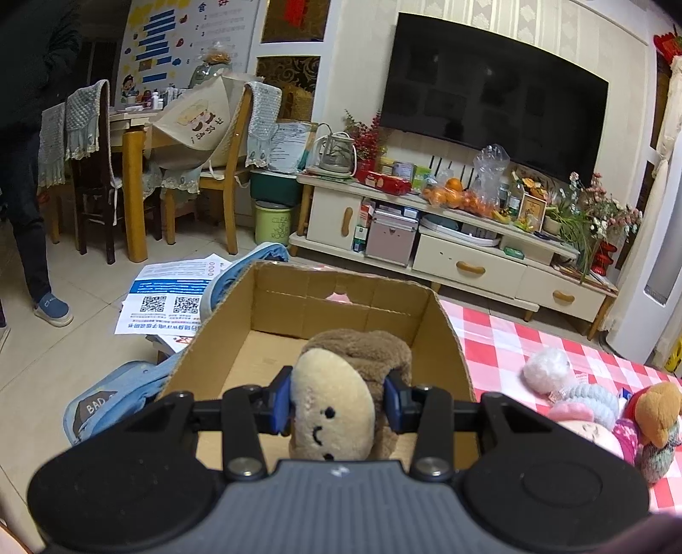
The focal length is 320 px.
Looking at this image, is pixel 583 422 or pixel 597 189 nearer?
pixel 583 422

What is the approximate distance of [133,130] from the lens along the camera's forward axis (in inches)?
38.84

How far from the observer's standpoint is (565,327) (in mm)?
1291

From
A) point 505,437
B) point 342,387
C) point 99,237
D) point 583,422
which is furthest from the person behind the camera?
point 99,237

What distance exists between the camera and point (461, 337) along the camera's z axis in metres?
0.435

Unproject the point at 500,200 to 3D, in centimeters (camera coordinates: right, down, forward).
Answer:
(75.7, -44.8, 131.4)

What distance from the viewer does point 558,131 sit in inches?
42.31

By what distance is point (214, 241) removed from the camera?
1535 millimetres

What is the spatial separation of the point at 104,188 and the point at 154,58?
51.01 inches

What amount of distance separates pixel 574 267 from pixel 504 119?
2.477ft

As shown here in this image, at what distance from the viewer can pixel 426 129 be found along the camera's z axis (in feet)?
4.234

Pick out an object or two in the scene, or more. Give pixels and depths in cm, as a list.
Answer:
- tan-and-brown plush (341, 396): 10.3 cm
- open cardboard box (443, 324): 27.6 cm

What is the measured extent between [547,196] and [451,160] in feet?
1.675

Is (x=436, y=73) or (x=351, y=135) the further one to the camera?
(x=351, y=135)

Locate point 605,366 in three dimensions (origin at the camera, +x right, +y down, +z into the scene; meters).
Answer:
(0.478, 0.126, 0.410)

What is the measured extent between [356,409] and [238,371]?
0.235m

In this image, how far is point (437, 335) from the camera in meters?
0.286

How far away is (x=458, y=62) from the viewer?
1.085 metres
